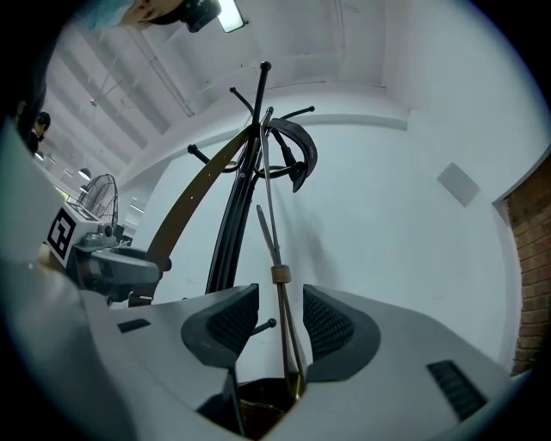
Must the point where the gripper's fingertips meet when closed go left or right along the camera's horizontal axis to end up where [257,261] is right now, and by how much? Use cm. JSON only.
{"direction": "left", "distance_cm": 6.7}

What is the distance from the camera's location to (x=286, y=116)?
0.372 meters

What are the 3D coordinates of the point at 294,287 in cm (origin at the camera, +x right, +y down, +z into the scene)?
(6.1, 22.9, 41.6)

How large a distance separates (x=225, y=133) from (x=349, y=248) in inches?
46.92

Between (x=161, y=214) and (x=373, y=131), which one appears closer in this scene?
(x=373, y=131)

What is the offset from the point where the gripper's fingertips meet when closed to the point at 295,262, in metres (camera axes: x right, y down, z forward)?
(0.074, 0.096, 0.344)

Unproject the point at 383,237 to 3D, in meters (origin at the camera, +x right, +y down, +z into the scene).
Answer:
(0.394, 0.061, 0.399)

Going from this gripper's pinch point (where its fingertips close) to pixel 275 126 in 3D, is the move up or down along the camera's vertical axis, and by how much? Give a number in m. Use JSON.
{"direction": "up", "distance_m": 0.308}

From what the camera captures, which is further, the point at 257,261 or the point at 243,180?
the point at 257,261

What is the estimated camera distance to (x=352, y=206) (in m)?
0.479

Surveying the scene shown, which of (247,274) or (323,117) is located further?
(323,117)

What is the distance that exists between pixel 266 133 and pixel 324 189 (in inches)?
13.13

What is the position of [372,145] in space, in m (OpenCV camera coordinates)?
(0.543, -0.427, 0.580)

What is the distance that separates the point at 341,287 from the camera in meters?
0.376

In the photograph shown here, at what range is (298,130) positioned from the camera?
27.9cm

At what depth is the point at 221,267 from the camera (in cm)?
20.9

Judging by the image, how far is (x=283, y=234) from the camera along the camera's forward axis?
0.506 metres

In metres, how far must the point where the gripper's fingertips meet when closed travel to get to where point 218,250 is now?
0.151

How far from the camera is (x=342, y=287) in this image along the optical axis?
376 millimetres

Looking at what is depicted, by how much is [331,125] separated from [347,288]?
3.138 feet

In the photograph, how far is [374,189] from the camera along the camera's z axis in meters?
0.481

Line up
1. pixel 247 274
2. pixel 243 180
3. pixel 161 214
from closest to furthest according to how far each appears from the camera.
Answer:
pixel 243 180 → pixel 247 274 → pixel 161 214

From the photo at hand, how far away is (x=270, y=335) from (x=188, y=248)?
56.4 centimetres

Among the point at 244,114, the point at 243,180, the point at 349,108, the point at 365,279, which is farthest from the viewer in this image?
the point at 244,114

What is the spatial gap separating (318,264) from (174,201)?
3.389 feet

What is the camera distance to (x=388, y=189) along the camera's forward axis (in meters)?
0.463

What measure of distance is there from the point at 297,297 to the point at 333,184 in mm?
481
